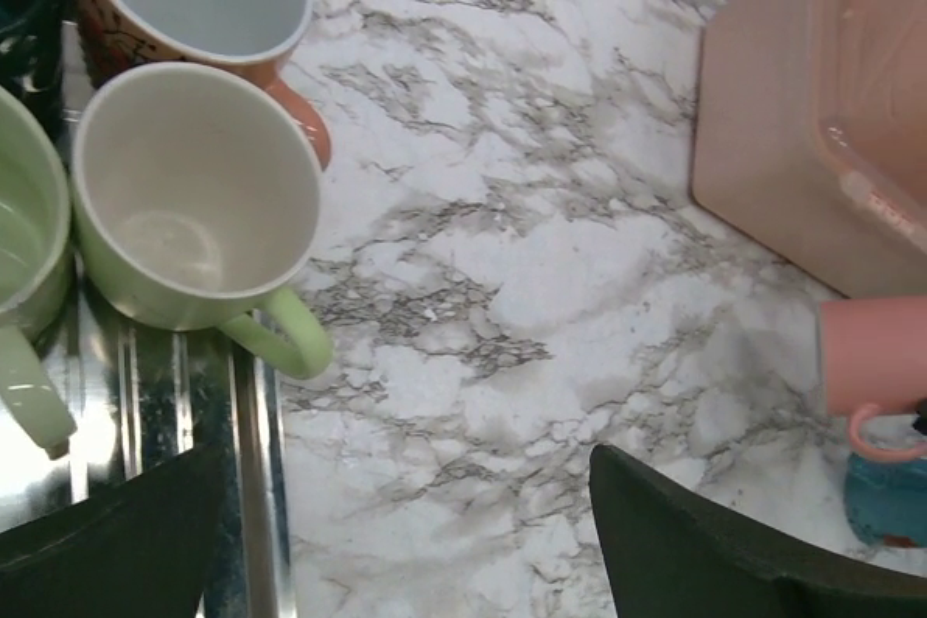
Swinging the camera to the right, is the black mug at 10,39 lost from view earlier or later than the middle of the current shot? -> Earlier
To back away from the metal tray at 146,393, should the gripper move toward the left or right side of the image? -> Right
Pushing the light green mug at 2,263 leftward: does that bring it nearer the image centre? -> No
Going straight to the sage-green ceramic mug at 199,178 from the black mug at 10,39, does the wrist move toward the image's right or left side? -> Right
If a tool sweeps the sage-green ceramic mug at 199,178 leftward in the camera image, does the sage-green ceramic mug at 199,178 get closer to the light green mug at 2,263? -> Yes
